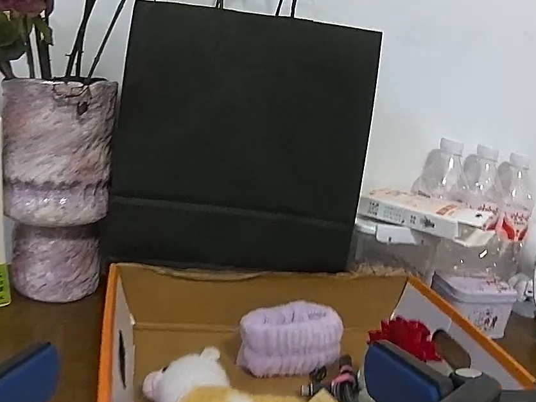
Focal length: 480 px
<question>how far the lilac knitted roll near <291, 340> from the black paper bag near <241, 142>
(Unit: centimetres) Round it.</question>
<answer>19 centimetres</answer>
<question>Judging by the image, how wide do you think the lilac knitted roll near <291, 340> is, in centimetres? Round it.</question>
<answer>6 centimetres</answer>
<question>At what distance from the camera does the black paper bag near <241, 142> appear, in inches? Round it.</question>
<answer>18 inches</answer>
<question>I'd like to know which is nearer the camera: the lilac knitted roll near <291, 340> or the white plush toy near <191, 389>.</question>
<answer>the white plush toy</answer>
